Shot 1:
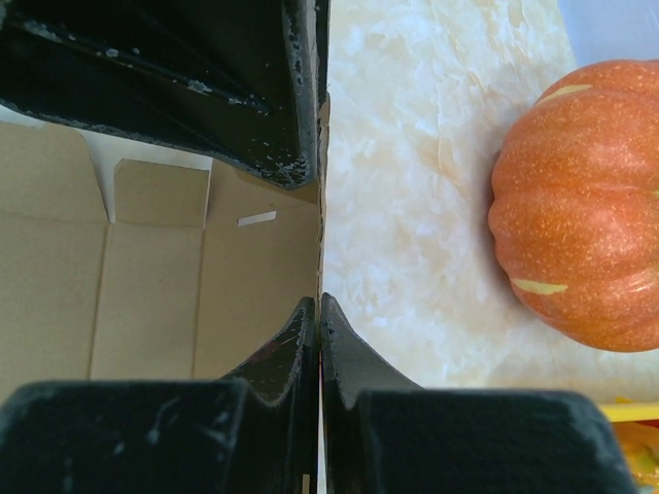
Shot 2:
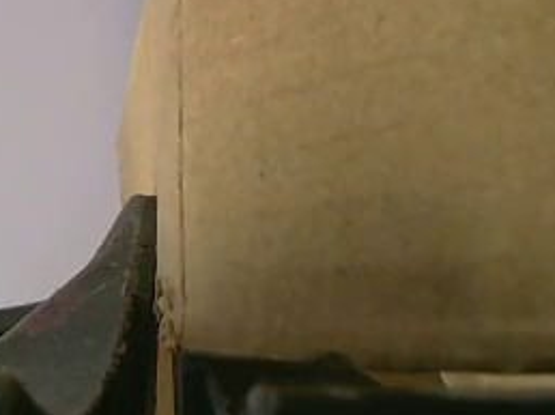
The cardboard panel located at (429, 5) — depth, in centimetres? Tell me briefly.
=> The cardboard panel located at (429, 5) sits about 7.9 centimetres away.
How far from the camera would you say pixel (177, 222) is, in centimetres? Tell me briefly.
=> About 10.3 centimetres from the camera.
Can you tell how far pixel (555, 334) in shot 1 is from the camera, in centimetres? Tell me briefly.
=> Roughly 39.6 centimetres from the viewpoint.
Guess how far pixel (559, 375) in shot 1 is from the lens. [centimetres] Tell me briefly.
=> Depth: 39.6 centimetres.
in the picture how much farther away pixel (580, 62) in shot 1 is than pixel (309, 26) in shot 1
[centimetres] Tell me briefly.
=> The gap is 37.3 centimetres.
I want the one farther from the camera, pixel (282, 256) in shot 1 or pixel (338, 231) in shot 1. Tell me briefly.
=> The more distant is pixel (338, 231) in shot 1.
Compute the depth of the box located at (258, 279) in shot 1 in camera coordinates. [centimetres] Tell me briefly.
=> Roughly 24.8 centimetres from the viewpoint.
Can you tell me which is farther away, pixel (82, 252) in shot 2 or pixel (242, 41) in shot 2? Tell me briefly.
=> Pixel (82, 252) in shot 2, by depth.
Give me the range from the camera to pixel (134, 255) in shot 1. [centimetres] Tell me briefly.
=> Depth: 22.1 centimetres.
